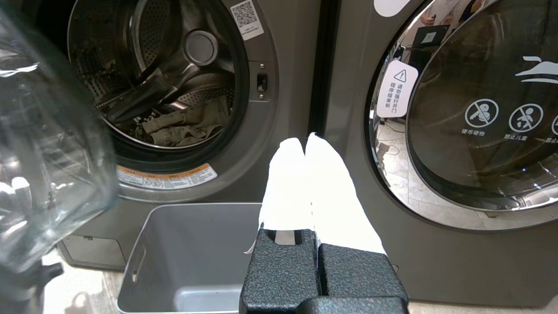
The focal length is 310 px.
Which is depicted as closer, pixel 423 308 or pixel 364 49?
pixel 364 49

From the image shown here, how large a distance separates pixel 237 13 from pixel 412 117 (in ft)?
1.16

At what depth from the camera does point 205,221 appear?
733 mm

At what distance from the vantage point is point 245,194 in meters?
0.71

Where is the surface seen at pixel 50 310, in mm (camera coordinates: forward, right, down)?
(781, -587, 394)

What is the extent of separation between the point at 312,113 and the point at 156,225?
0.42 meters

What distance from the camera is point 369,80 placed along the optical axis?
0.54m

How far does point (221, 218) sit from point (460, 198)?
522 millimetres

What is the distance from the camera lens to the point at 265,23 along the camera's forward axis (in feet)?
1.69

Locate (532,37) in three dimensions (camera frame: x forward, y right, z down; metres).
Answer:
(0.483, 0.396, -0.186)

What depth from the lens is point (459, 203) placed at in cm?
63.0

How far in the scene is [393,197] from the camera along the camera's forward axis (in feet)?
2.15

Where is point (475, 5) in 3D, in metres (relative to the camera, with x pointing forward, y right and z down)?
(0.459, 0.291, -0.225)

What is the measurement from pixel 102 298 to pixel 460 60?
3.256 feet

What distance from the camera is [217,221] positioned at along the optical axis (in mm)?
734

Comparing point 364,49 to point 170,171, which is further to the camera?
point 170,171

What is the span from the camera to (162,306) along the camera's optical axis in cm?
70.5

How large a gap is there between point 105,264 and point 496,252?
1.02 meters

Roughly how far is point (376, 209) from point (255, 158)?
0.29 metres

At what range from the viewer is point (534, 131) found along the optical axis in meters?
0.56
